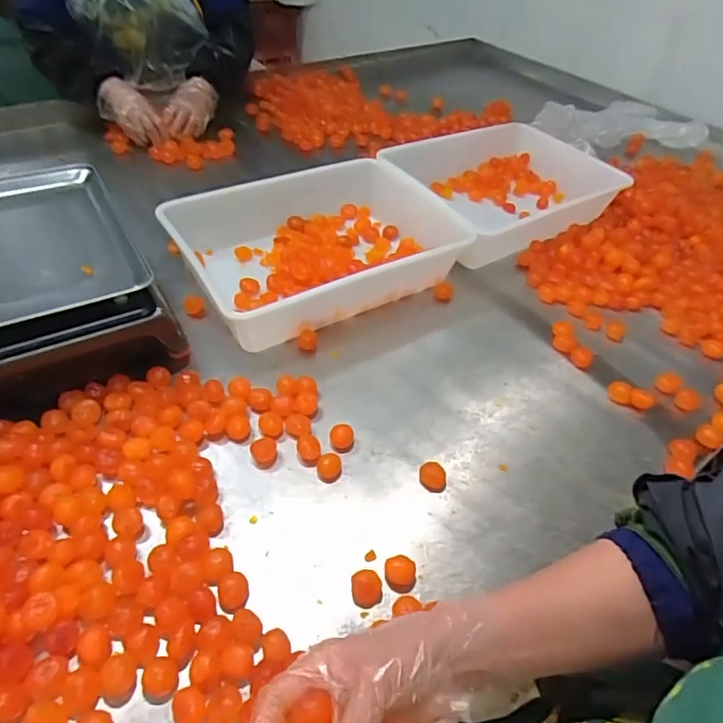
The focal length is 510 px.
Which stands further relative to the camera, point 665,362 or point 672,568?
point 665,362

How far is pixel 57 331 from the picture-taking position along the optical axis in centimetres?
57.8

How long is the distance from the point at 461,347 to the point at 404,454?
0.212m

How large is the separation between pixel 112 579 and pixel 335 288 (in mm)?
421

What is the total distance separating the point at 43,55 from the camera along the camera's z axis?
3.360 feet

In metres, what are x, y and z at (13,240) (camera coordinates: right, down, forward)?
(-0.431, -0.150, 0.629)

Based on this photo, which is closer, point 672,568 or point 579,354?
point 672,568

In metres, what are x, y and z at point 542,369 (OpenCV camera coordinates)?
(0.262, 0.012, 0.748)

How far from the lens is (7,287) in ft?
1.878

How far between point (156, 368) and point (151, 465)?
0.145 m

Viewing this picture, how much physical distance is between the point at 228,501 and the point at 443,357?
360mm

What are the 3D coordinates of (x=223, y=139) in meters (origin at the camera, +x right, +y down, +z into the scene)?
(-0.297, -0.479, 1.106)

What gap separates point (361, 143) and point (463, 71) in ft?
2.203

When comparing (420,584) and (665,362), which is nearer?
(420,584)

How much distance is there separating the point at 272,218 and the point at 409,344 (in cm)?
34.4

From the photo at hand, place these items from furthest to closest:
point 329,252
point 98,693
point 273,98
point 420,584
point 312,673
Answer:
point 273,98, point 329,252, point 420,584, point 98,693, point 312,673

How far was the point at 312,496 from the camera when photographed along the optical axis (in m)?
0.574

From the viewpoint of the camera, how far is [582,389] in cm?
72.3

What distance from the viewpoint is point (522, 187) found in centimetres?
109.6

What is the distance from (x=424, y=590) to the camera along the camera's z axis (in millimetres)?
513

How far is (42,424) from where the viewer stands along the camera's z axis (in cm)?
58.4

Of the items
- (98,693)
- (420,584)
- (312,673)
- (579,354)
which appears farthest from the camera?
(579,354)

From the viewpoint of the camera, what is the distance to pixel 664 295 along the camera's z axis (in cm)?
85.4
